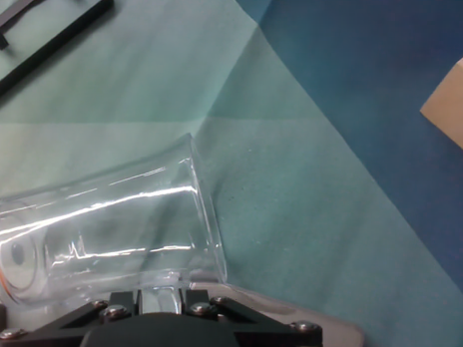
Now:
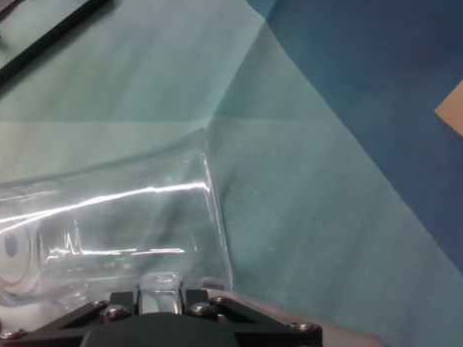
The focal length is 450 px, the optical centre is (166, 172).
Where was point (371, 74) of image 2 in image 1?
[359, 75]
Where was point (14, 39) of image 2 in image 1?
[21, 46]
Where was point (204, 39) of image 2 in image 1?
[199, 43]
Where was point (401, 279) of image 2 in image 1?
[383, 271]
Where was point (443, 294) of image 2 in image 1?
[424, 286]
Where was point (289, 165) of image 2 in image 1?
[279, 162]
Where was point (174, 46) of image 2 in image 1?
[171, 50]
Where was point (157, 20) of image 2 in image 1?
[155, 26]
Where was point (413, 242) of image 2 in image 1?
[396, 236]
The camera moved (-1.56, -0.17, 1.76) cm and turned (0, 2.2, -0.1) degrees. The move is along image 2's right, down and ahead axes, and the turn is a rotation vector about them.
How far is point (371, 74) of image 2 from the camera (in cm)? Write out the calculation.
In image 1: (359, 75)
Lens distortion: small
Corrected for the turn = (359, 75) rotated by (0, -2.2, 0.1) degrees = (339, 77)
Shift in x = 339 - 371 = -32 px
Pixels from centre = 339 - 166 = 173 px
Depth = (focal length * move right - pixels from centre * move ahead) / shift = (450 * (-1.56) - 173 * 1.76) / (-32) = (-702 - 304.48) / (-32) = -1006.48 / (-32) = 31.5 cm
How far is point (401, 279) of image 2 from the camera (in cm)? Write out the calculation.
In image 1: (383, 271)
Lens distortion: small
Corrected for the turn = (383, 271) rotated by (0, -2.2, 0.1) degrees = (362, 270)
Shift in x = 362 - 401 = -39 px
Pixels from centre = 362 - 166 = 196 px
Depth = (focal length * move right - pixels from centre * move ahead) / shift = (450 * (-1.56) - 196 * 1.76) / (-39) = (-702 - 344.96) / (-39) = -1046.96 / (-39) = 26.8 cm
